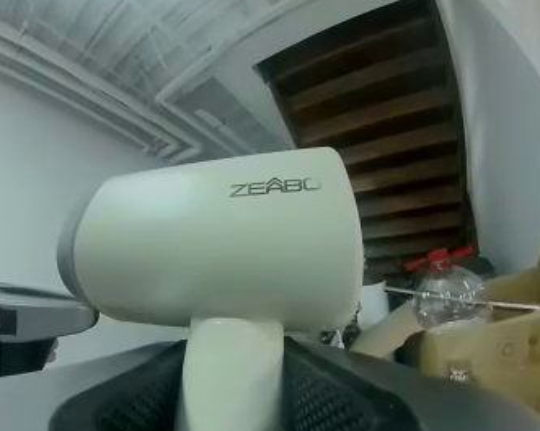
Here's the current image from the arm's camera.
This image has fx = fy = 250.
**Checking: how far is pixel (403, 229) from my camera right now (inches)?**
~89.5 in.

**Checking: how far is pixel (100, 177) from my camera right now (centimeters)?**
~181.7 cm.

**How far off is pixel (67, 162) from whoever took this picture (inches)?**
~62.2 in.

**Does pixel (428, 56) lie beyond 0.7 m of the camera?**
Yes.

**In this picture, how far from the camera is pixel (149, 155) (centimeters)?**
~229.4 cm.

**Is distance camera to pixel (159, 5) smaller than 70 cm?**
No.

